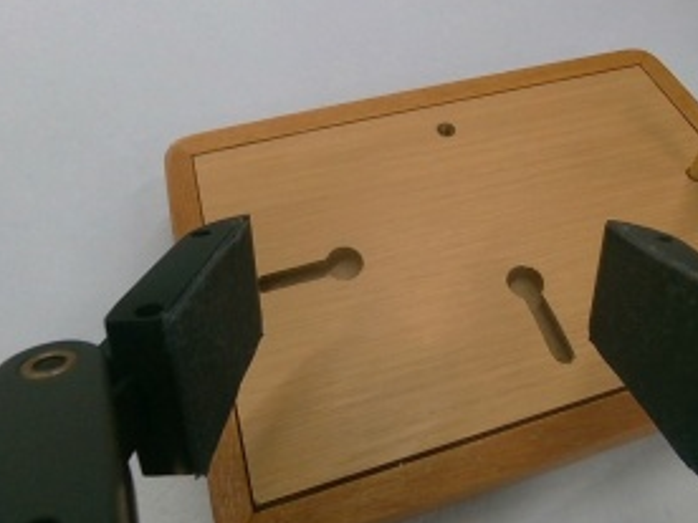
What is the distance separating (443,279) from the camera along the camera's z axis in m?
0.164

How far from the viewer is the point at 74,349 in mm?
77

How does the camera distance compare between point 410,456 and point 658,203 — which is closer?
point 410,456

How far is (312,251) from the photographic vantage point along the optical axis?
0.172 m

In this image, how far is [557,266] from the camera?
6.46 inches

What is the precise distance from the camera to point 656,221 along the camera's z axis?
170mm

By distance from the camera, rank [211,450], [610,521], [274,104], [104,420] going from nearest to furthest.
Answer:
1. [104,420]
2. [211,450]
3. [610,521]
4. [274,104]

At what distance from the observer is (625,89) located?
0.670ft

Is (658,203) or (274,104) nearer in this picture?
(658,203)

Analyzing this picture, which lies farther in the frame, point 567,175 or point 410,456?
point 567,175

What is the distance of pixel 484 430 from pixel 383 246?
0.064 meters

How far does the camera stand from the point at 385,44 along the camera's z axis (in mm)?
228

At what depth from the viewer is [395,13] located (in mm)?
239

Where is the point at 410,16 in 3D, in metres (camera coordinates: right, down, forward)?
(0.027, -0.106, 0.237)

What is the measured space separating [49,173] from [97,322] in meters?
0.065

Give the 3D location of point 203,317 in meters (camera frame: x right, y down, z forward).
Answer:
(-0.021, 0.008, 0.083)

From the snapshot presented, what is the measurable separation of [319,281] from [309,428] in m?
0.044

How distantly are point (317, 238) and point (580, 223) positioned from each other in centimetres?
8.5

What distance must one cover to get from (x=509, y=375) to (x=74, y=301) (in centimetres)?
12.6

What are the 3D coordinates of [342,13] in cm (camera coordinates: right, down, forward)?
(-0.2, -10.7, 24.0)

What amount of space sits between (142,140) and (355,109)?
77mm

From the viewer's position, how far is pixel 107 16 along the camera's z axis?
0.799 ft

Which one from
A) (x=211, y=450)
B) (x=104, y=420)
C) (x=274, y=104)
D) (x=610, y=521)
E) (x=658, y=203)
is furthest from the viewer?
(x=274, y=104)
